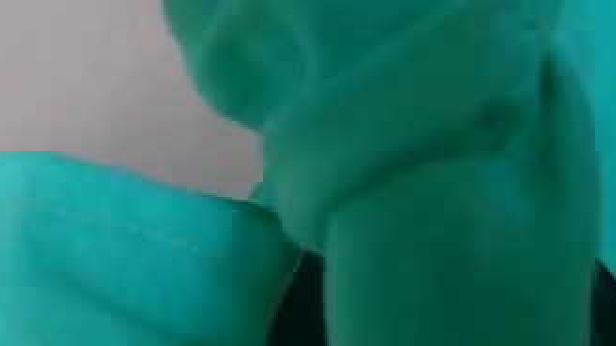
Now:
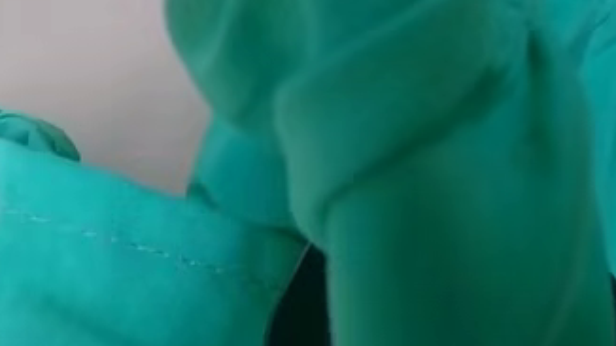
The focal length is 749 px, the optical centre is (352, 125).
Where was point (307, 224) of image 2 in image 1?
on the gripper
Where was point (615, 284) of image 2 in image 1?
on the gripper
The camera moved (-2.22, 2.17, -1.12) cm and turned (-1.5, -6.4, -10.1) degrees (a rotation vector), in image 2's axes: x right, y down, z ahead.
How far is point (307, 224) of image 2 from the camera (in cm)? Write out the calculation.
Match in image 1: it moves with the camera, so can't triangulate
Depth ~ 6.4 cm
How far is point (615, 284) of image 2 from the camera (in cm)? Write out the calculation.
Match in image 1: it moves with the camera, so can't triangulate
Depth ~ 7.0 cm
